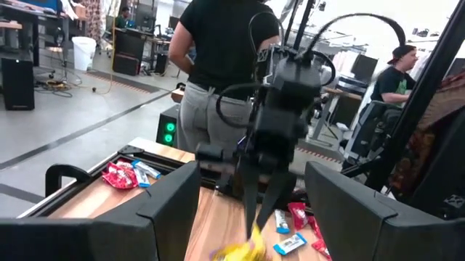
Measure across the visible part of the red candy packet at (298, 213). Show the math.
True size: about 7.1 cm
Edges: (295, 202), (302, 227)
Size in the image = sqrt((302 - 295)^2 + (227 - 202)^2) = 26 px
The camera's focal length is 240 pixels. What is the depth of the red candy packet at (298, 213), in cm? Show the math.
Depth = focal length * true size / size in the image = 240 * 7.1 / 26 = 65.5 cm
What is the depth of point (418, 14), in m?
3.516
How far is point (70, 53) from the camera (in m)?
4.582
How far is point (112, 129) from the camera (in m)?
2.884
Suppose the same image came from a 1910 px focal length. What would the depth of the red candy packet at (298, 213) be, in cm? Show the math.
Depth = focal length * true size / size in the image = 1910 * 7.1 / 26 = 521.6 cm
